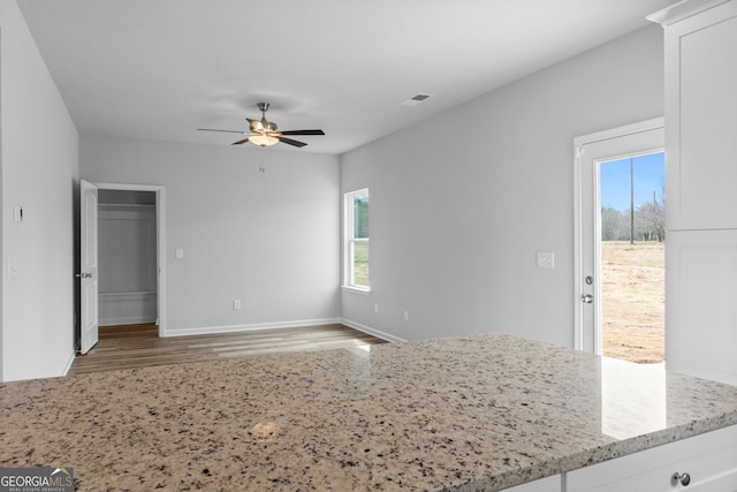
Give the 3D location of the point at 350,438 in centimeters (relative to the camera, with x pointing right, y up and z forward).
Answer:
(-3, -32, 86)

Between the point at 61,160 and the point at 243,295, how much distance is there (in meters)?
3.07

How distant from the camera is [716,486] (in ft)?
3.35

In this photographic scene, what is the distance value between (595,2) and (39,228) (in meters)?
3.84

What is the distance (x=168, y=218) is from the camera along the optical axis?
22.2ft

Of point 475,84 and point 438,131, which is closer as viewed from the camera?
point 475,84

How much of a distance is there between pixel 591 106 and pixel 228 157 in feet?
16.2

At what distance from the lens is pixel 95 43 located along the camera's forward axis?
3.49 meters

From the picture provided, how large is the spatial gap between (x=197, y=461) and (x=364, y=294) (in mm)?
6311

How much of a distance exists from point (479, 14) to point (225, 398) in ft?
9.15

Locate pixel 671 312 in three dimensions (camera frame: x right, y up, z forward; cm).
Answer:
(152, -33, 257)

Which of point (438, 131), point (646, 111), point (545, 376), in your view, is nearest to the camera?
point (545, 376)

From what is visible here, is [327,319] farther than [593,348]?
Yes

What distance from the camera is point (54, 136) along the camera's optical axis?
4.33 metres

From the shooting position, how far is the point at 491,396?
110 cm

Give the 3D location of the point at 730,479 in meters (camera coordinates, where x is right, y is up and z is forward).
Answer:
(0.74, -0.48, 1.05)

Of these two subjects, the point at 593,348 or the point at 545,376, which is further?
the point at 593,348

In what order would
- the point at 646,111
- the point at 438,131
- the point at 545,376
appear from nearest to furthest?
the point at 545,376
the point at 646,111
the point at 438,131

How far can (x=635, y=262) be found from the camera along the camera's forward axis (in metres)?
3.35

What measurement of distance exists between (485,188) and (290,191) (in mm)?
3596

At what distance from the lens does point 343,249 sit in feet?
25.3

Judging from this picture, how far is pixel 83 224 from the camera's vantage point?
18.5ft

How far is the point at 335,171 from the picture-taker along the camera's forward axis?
25.6 ft
